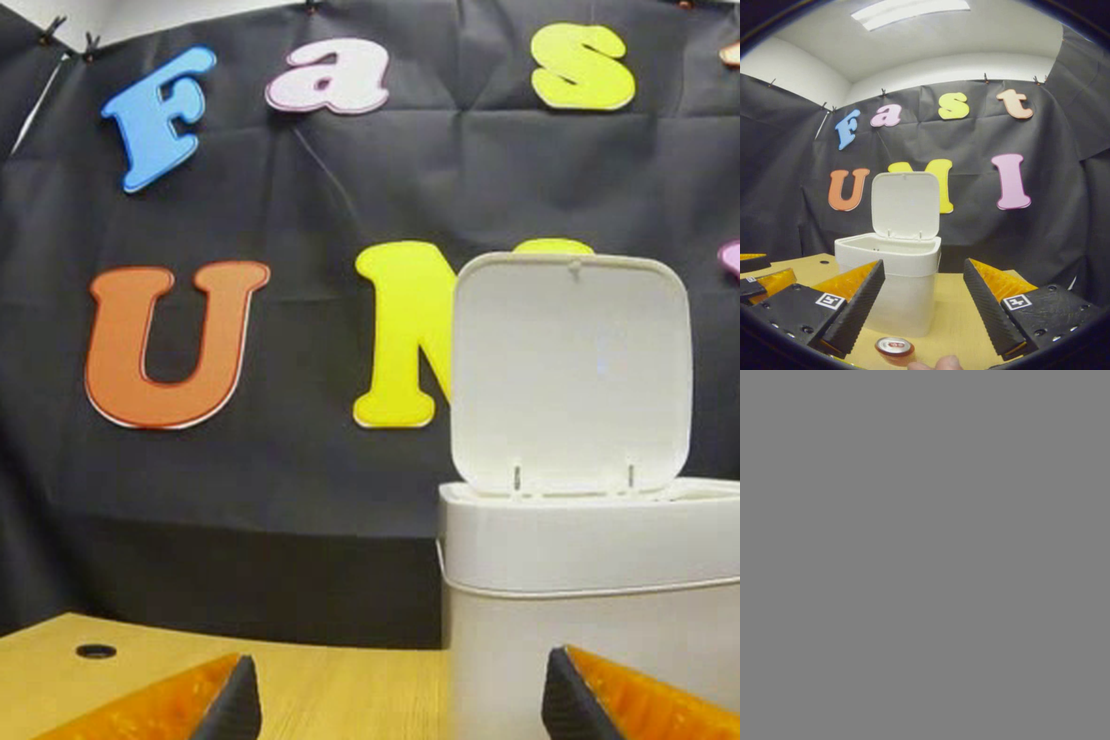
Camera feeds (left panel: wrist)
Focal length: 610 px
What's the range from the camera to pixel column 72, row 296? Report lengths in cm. 88.3 cm
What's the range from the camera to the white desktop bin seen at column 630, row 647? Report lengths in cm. 21.0 cm
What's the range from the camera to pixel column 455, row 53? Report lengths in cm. 90.8 cm
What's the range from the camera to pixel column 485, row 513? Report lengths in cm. 23.0 cm
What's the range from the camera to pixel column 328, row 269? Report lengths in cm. 85.1 cm
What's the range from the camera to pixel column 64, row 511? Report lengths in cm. 80.2 cm
